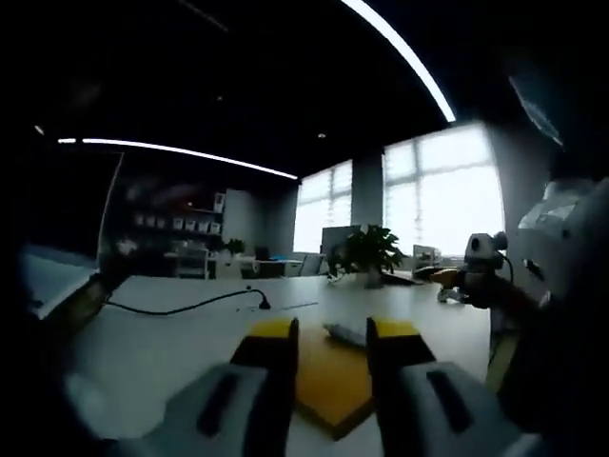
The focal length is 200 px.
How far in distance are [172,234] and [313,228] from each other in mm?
3536

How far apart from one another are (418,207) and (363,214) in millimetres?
1007

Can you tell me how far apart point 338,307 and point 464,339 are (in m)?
0.45

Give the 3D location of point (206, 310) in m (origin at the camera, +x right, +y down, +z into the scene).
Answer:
(-0.339, 0.219, 0.470)

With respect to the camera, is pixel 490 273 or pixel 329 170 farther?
pixel 329 170

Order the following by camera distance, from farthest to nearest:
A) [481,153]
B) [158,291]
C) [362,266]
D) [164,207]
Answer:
[164,207], [481,153], [362,266], [158,291]

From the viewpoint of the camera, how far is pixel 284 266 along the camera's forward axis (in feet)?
10.70

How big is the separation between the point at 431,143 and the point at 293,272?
312.4cm

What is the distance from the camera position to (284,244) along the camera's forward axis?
5.18 metres

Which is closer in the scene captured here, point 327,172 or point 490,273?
point 490,273

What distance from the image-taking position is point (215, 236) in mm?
4636

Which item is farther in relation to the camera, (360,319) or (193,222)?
(193,222)

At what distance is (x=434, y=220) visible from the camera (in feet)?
8.33

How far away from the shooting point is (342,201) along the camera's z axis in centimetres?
392.3

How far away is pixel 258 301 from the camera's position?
668 mm

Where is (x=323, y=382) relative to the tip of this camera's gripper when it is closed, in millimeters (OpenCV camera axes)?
(1, 147, 90)

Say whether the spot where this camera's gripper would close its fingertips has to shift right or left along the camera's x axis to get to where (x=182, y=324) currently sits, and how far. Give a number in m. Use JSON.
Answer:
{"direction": "left", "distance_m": 0.327}

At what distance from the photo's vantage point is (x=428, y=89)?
1534mm

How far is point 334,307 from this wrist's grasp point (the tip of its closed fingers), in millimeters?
593

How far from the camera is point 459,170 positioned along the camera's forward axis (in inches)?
89.04

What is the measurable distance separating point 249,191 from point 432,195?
4.68 metres

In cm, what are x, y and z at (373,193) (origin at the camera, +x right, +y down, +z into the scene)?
(85.4, -70.4, 335.8)

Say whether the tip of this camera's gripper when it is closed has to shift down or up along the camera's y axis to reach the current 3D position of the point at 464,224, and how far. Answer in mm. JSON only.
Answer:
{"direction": "up", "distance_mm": 185}

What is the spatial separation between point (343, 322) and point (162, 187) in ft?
17.82

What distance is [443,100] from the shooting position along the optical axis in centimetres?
163.9

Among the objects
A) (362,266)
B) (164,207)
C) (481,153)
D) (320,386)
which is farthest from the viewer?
(164,207)

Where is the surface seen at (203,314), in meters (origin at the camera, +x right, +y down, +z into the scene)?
(-0.327, 0.217, 0.437)
